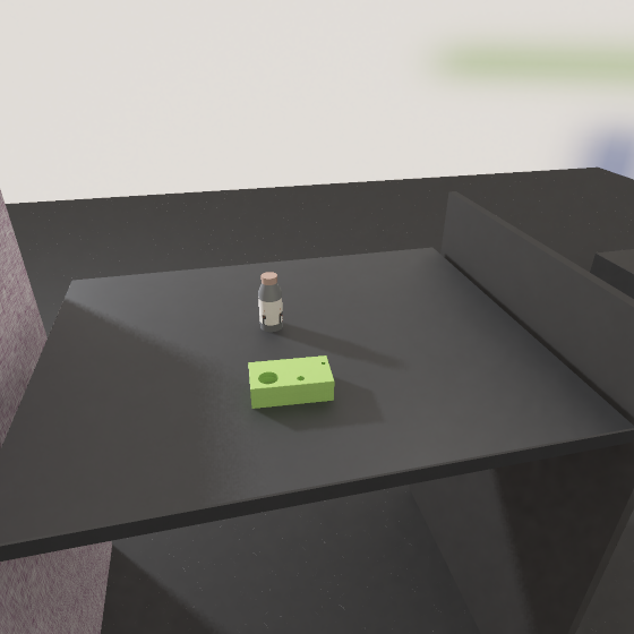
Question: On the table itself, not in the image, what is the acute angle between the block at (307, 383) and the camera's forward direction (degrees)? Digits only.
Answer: 81

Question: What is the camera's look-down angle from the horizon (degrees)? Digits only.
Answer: 30

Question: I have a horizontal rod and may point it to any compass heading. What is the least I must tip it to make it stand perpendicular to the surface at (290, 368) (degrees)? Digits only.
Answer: 90

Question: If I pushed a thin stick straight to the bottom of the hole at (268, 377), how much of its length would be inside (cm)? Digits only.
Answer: 1.9

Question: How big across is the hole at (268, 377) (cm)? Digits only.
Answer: 3.1

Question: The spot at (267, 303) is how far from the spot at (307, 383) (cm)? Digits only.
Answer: 22.4

